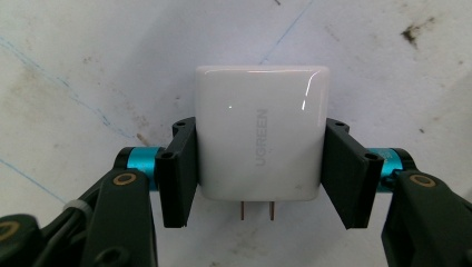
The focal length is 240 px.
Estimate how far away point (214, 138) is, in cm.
8.0
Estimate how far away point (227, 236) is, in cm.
12.7
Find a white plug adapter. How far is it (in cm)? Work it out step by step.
Position in the image: (261, 104)
Opposite edges: (262, 66), (262, 200)
Apparent size = 200 - 66 = 134 px
True size: about 4.4 cm
Distance from the camera = focal length * true size / apparent size = 240 * 4.4 / 134 = 7.9 cm
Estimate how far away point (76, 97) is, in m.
0.112
